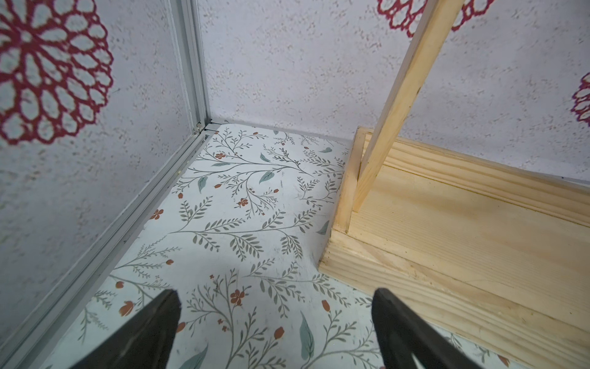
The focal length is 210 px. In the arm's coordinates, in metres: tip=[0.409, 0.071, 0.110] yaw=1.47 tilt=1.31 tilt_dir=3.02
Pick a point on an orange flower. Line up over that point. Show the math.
Orange flower: pixel (126, 309)
Going straight down, the gripper lands at: (270, 355)
Offset right in the image ≈ -0.128 m
Offset up in the image ≈ 0.029 m
Image right, in the arm's axes = (cos(yaw), sin(yaw)) = (cos(1.47), sin(1.47)) = (0.101, 0.995)
Image up, in the arm's axes = (-sin(yaw), cos(yaw)) = (-0.995, 0.101)
Move = offset right · image right + offset up · image up = -0.128 · (0.101, 0.995) + 0.029 · (-0.995, 0.101) = (-0.042, -0.124) m
Goal = tip + move = (0.409, 0.071) + (-0.042, -0.124) = (0.367, -0.053) m
Length of the move = √((-0.042)² + (-0.124)²) = 0.131 m
Already lined up (within 0.02 m)? 0.131 ≥ 0.02, so no
